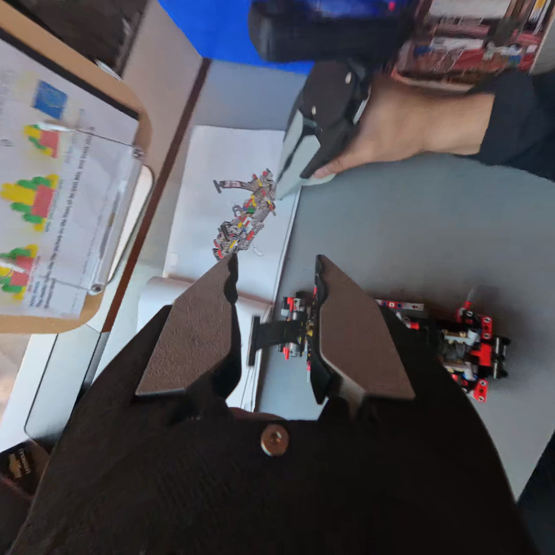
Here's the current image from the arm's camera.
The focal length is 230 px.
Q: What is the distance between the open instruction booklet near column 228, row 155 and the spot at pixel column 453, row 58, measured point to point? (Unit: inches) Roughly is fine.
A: Approximately 12 inches.
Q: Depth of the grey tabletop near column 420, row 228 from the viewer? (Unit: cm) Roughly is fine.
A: Approximately 28 centimetres.
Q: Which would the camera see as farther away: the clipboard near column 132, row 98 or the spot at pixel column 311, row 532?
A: The clipboard near column 132, row 98.
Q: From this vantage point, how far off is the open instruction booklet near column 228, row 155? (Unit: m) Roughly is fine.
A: Approximately 0.36 metres.
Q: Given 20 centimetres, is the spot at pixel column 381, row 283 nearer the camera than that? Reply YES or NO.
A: NO.
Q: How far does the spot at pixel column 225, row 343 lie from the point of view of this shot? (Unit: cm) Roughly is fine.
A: Approximately 8 centimetres.
